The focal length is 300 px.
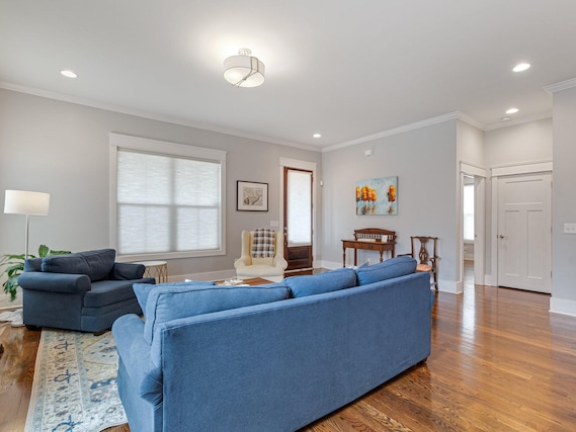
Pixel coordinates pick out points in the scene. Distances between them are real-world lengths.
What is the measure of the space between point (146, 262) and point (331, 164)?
4.33m

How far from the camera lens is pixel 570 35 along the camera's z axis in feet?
8.75

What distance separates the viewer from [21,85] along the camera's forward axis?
12.4 feet

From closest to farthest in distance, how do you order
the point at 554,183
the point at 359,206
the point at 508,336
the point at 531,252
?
the point at 508,336, the point at 554,183, the point at 531,252, the point at 359,206

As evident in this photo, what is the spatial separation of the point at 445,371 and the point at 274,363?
1.56m

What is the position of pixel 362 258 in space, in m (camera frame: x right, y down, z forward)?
(1.55, 0.87, 6.14)

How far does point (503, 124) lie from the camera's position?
503 cm

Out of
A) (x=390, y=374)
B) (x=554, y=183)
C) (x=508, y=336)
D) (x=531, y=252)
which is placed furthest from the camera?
(x=531, y=252)

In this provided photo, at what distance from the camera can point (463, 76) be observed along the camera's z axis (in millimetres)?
3431

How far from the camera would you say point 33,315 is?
9.99 feet

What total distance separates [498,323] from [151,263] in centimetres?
448

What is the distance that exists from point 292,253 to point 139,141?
360 cm

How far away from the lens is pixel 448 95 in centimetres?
397

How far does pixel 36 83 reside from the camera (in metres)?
3.72

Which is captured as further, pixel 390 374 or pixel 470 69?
pixel 470 69

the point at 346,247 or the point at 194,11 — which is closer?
the point at 194,11

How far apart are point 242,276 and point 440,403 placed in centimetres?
310

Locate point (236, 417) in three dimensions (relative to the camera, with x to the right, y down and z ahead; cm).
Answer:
(-23, 91, 135)

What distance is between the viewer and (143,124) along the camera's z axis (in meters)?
4.72

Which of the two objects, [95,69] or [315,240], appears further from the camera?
[315,240]

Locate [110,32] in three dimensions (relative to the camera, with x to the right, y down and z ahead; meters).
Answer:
(-1.57, -1.63, 2.67)

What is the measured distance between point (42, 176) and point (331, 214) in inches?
202

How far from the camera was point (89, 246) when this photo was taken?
4.28 meters
